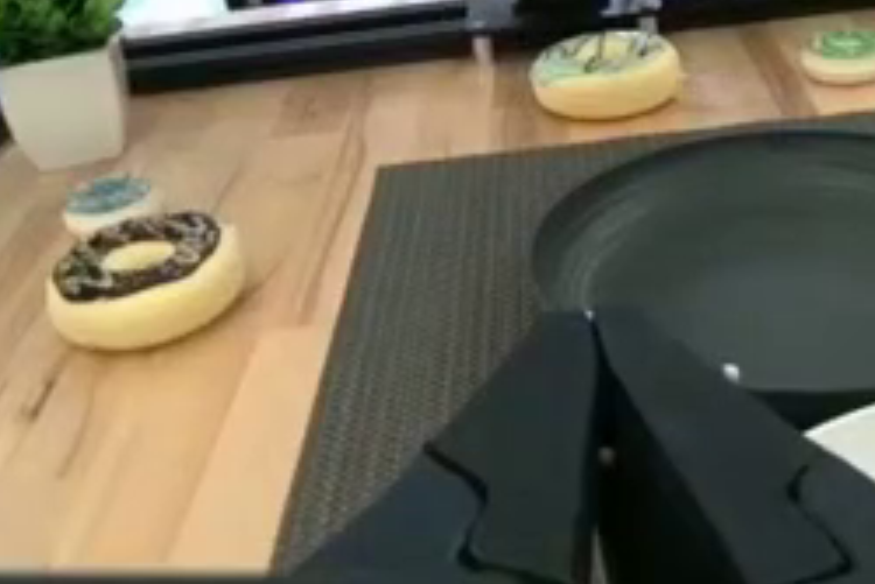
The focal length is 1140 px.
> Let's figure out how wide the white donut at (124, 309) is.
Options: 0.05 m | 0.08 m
0.08 m
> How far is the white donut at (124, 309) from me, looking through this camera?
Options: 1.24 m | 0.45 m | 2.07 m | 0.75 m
0.45 m
